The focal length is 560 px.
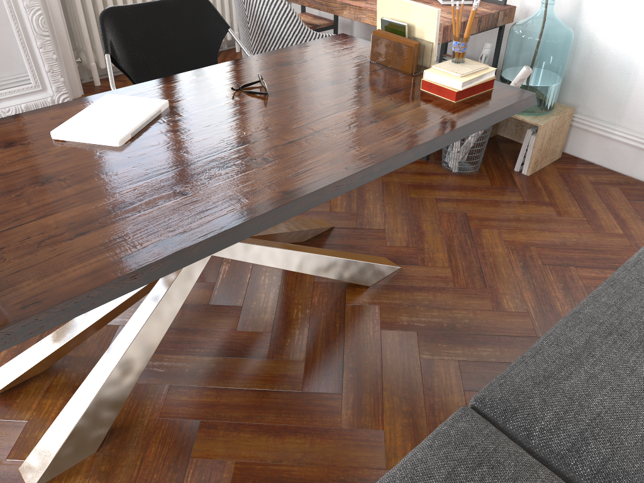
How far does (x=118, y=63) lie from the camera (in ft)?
8.09

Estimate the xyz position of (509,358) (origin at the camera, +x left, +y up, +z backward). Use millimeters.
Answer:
(-663, -369, -1970)

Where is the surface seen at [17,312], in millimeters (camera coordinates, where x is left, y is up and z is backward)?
(572, -111, -1046)

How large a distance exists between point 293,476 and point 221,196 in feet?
2.71

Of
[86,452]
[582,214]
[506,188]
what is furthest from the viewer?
[506,188]

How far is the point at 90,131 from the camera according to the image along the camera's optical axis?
1.65 metres

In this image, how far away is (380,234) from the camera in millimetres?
2580

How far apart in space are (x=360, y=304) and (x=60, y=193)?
119cm

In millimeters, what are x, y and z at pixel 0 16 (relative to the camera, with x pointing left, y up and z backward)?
(1963, 1450, -3403)

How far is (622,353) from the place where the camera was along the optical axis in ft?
4.80

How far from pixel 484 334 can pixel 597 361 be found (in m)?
0.63

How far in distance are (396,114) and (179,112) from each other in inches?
27.7

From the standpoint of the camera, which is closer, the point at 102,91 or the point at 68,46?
the point at 68,46

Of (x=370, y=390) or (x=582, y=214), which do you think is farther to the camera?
(x=582, y=214)

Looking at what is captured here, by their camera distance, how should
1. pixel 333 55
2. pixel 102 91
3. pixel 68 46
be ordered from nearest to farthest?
pixel 333 55
pixel 68 46
pixel 102 91

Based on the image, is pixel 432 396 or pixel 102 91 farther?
pixel 102 91

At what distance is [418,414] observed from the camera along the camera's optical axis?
178 cm

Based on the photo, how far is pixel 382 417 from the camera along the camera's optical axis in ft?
5.79

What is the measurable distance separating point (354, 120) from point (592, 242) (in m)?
1.42

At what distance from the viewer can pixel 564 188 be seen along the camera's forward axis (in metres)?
2.93

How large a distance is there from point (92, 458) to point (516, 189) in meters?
2.32

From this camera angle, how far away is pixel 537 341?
1.58m

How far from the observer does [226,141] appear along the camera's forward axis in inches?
64.6
